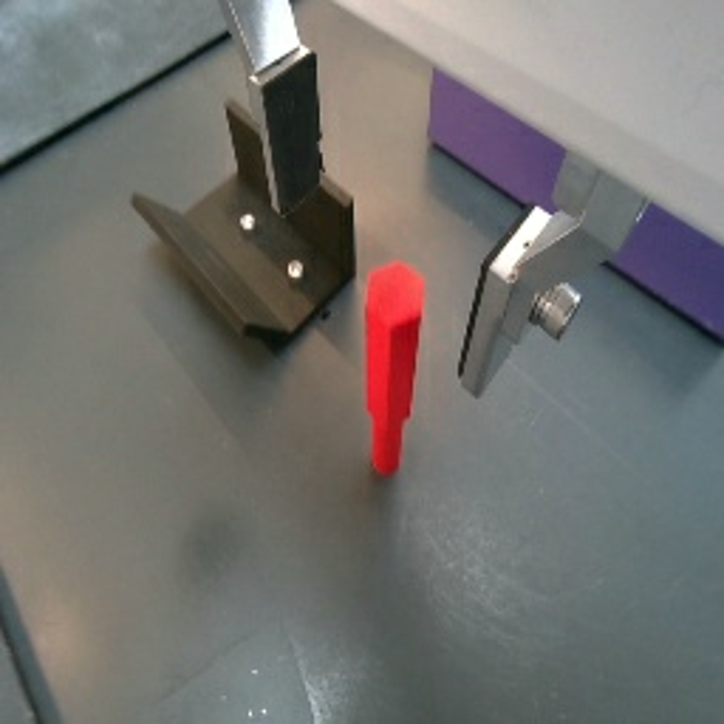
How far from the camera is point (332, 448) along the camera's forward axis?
0.242 m

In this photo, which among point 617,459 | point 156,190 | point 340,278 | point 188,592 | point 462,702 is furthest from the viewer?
point 156,190

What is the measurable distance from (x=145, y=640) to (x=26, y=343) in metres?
0.173

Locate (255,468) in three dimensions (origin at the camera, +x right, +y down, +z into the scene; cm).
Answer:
(-5.3, 4.3, 23.8)

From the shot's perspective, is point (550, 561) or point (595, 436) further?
point (595, 436)

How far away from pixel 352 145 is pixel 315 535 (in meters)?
0.241

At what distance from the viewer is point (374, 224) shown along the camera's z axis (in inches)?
12.48

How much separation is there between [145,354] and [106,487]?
6.6 centimetres

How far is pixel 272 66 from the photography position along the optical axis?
14.0cm

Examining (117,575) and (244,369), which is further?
(244,369)

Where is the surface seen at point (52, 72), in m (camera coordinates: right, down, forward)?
(-0.255, -0.184, 0.369)

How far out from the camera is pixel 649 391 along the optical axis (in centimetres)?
25.0

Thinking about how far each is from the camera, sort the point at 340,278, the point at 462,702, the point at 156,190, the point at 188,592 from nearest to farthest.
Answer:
the point at 462,702
the point at 188,592
the point at 340,278
the point at 156,190

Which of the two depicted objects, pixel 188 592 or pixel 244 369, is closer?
pixel 188 592

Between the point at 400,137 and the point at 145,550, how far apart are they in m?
0.290

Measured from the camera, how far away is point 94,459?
0.243m

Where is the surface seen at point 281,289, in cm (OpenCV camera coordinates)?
(-4.7, -3.5, 28.5)

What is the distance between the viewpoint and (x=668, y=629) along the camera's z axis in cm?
19.7

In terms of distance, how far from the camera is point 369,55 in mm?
419

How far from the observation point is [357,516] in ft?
0.736

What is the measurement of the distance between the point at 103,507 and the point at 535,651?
0.719 feet

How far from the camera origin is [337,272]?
290 millimetres
